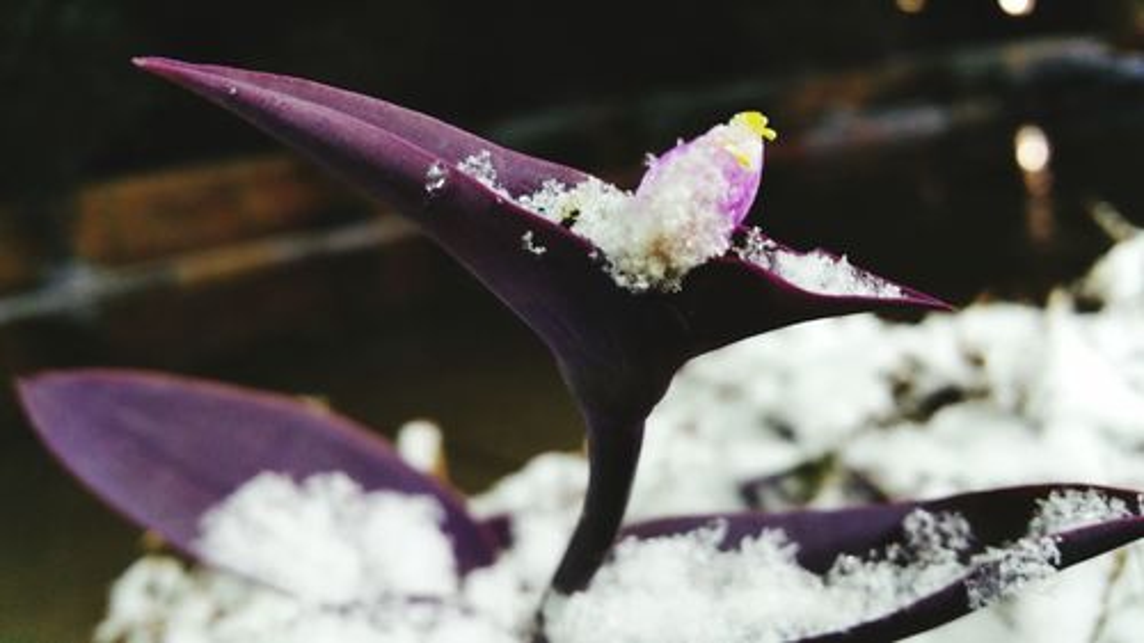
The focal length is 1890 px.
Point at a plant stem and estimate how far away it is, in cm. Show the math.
Position in the image: (600, 502)
Edges: (568, 593), (628, 424)
Apparent span = sqrt((628 - 568)^2 + (593 - 424)^2) = 179 px
Real span ≈ 2.5 cm
Depth = focal length * real span / apparent span = 1890 * 2.5 / 179 = 26.4 cm
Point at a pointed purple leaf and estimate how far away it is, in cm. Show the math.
Position in the image: (534, 284)
Edges: (149, 58), (678, 367)
Apparent span = sqrt((678 - 149)^2 + (367 - 58)^2) = 613 px
Real span ≈ 7.6 cm
Depth = focal length * real span / apparent span = 1890 * 7.6 / 613 = 23.4 cm
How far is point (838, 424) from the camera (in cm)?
36.3
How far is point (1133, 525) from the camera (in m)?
0.24
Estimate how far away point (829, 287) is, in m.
0.23
